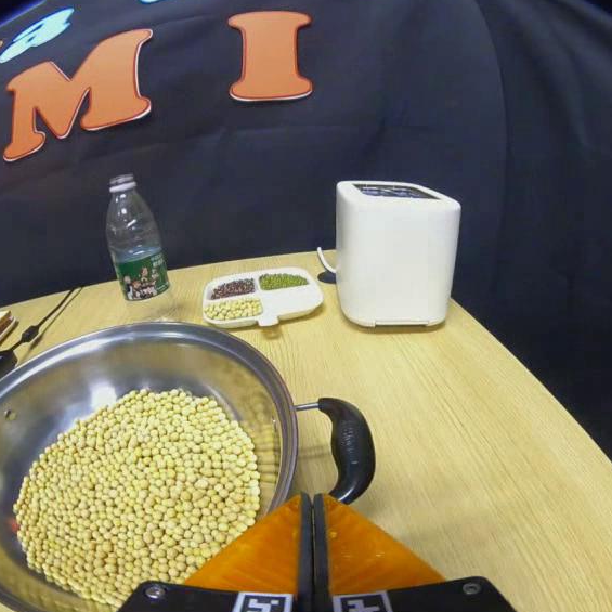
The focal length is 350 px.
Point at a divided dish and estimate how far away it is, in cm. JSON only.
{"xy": [263, 297], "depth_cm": 44.0}
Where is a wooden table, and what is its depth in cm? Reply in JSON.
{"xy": [480, 461], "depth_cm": 22.0}
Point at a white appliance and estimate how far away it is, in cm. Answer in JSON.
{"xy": [395, 254], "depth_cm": 32.2}
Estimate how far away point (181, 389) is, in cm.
28.5
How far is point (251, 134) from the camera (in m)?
0.54
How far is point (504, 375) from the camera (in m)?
0.30
